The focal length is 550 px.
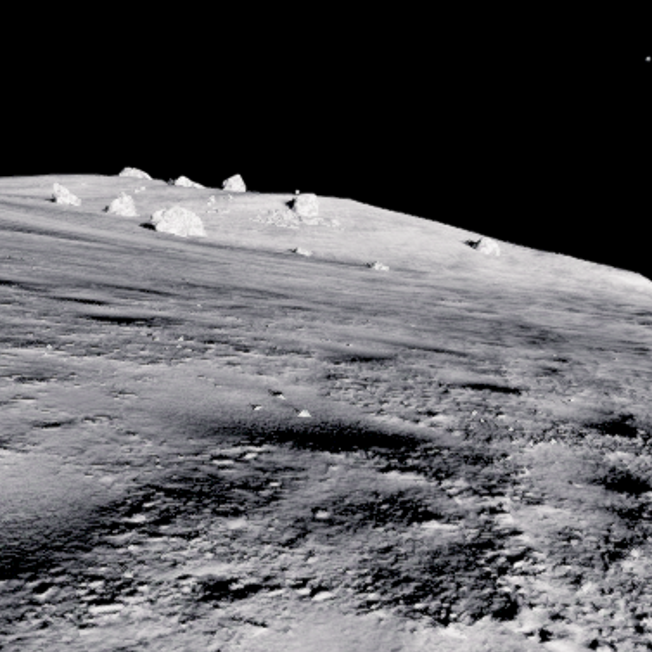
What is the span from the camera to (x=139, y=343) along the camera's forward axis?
413cm

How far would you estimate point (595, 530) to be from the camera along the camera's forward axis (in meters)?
2.02

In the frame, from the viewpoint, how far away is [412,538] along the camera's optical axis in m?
1.76

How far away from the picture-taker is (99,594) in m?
1.30

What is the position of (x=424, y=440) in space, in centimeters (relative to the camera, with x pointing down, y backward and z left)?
(57, -283, -51)

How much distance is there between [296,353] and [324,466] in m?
2.53

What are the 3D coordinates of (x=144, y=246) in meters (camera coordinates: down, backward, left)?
(-3.20, -22.02, 7.07)

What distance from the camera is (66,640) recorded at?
1150 mm

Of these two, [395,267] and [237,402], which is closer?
[237,402]

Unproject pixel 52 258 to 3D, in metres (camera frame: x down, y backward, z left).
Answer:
(-1.29, -10.48, 5.02)

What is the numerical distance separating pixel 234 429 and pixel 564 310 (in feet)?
90.1

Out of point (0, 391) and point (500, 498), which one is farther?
point (0, 391)

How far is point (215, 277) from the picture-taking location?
44.4ft

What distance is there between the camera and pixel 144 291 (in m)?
7.67

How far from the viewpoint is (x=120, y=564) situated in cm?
142

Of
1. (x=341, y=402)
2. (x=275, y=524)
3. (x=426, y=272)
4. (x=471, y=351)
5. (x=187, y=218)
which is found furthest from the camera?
(x=426, y=272)

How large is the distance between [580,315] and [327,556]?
25.7 metres

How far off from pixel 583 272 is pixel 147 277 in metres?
75.4

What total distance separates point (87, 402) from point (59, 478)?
825 millimetres

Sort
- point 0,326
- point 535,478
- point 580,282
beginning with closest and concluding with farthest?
point 535,478 < point 0,326 < point 580,282

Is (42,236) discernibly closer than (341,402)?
No

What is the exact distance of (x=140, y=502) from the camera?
1.74m

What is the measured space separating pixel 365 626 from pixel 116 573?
591 millimetres
